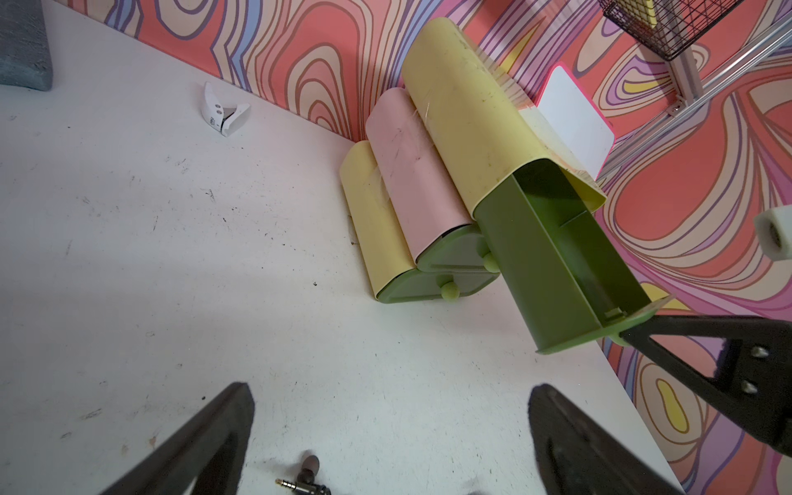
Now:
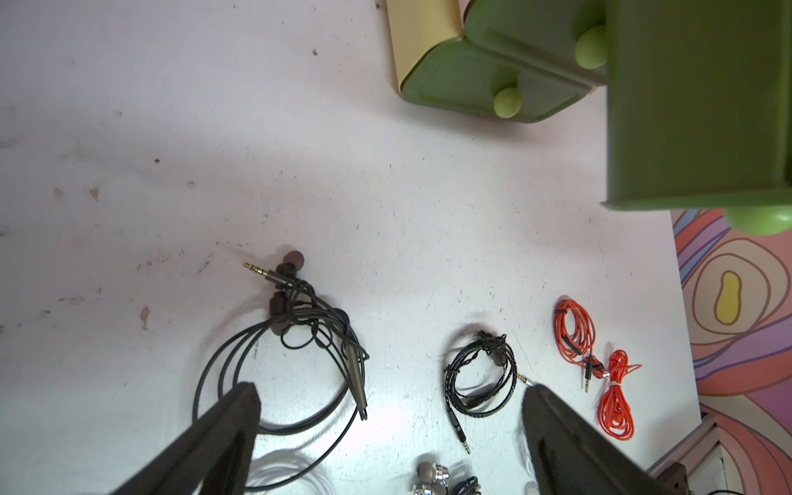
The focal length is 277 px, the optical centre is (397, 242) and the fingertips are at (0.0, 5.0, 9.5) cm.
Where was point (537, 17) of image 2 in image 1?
[457, 255]
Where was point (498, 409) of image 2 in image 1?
out of view
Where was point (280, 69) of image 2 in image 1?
[292, 301]
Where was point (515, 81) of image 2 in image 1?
[452, 278]
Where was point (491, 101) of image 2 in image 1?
[439, 291]
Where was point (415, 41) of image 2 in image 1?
[384, 270]
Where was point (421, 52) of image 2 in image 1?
[389, 278]
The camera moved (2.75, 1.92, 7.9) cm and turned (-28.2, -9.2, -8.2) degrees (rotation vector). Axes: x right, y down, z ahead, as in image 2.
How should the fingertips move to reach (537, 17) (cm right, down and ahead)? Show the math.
Match in image 1: (457, 255)
Lens distortion: small, but non-square pixels can throw off triangulation
Depth ~ 16.7 cm
Right of the camera ~ 8.5 cm
Down from the camera ~ -12.7 cm
Offset = (right, down, depth) - fingertips = (8.5, -12.7, 16.7) - (0.0, 5.0, 9.5) = (8.5, -17.7, 7.2) cm
Would the fingertips close on that exact spot? no
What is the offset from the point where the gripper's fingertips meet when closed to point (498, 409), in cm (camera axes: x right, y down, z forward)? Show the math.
Match in image 1: out of view, so can't triangulate
Depth ~ 24.2 cm
Right of the camera ~ 8.8 cm
Down from the camera ~ 13.7 cm
Offset = (right, down, depth) - fingertips = (8.8, 13.7, 24.2) - (0.0, 5.0, 9.5) = (8.8, 8.7, 14.7) cm
Would the fingertips close on that exact spot? no
